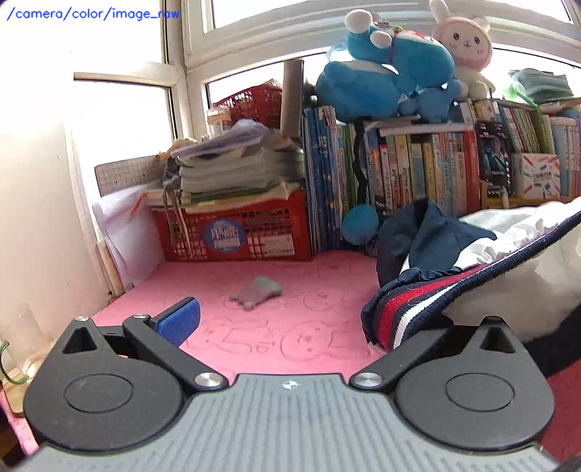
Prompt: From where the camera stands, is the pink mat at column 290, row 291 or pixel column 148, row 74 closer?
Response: pink mat at column 290, row 291

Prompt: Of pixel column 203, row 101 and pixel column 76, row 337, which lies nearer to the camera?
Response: pixel column 76, row 337

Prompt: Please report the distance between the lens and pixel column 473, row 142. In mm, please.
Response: 410

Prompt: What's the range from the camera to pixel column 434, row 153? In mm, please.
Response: 470

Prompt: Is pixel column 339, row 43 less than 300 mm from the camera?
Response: No.

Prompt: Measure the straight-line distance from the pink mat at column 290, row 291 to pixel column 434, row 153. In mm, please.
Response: 384

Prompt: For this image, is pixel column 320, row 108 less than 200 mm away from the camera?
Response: No.

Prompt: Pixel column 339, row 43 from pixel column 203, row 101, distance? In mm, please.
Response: 456

